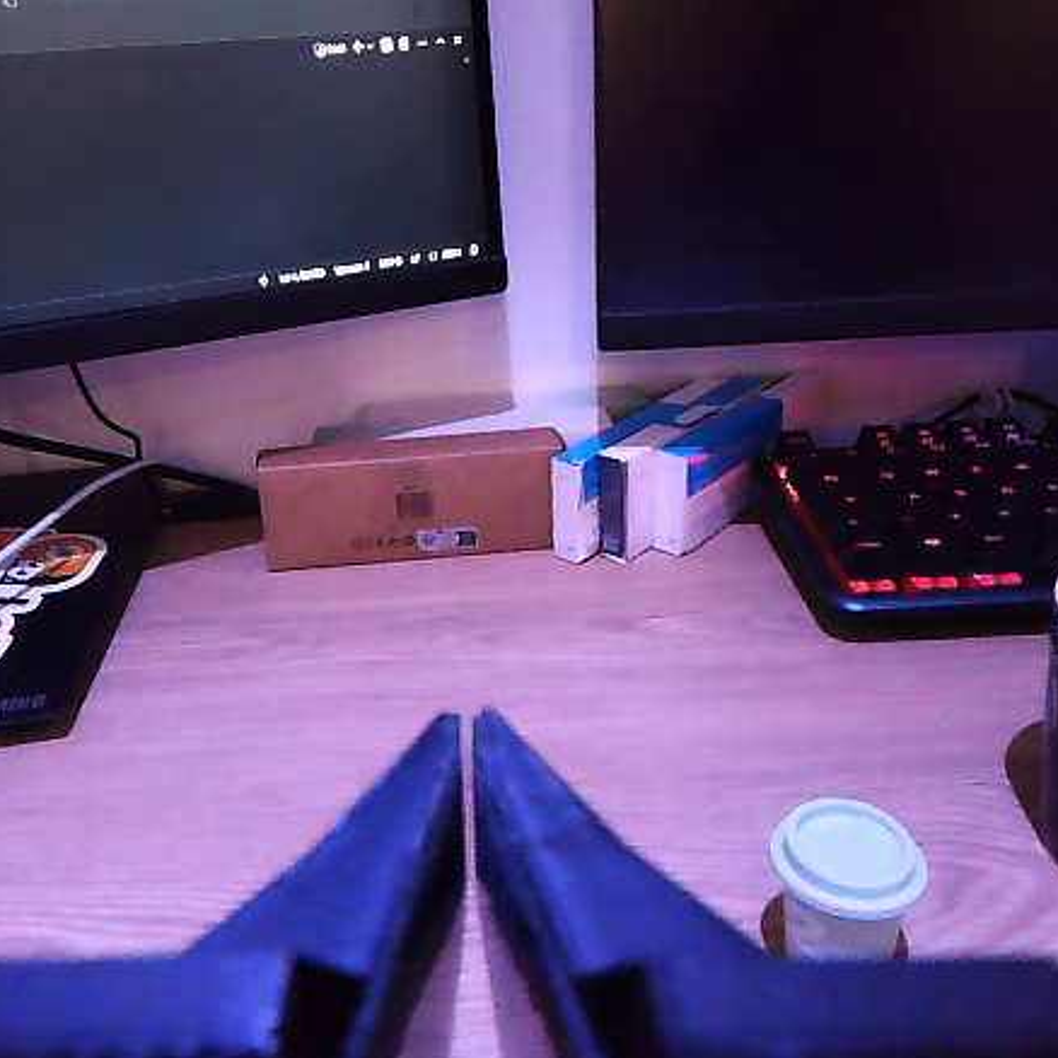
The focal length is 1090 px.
From one end to the other, the cardboard box at (448, 493) is roughly 13.7cm.
The physical width of the cardboard box at (448, 493) comes out to 5.7cm.
For the cup at (851, 863) versus the cardboard box at (448, 493), closer to the camera is the cup.
